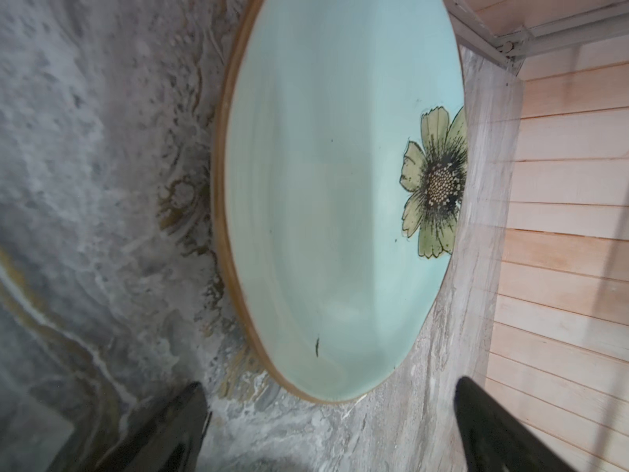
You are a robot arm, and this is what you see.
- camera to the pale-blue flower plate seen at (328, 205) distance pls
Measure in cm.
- The depth is 12.5 centimetres.
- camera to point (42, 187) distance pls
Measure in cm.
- The depth is 6.6 centimetres.
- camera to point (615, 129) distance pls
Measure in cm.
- The depth is 37.6 centimetres.
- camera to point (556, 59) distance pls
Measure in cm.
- The depth is 39.9 centimetres.
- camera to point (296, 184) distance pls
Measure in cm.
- The depth is 10.9 centimetres.
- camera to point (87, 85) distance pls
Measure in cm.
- The depth is 6.9 centimetres.
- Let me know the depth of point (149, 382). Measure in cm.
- It's roughly 8.7 centimetres from the lens.
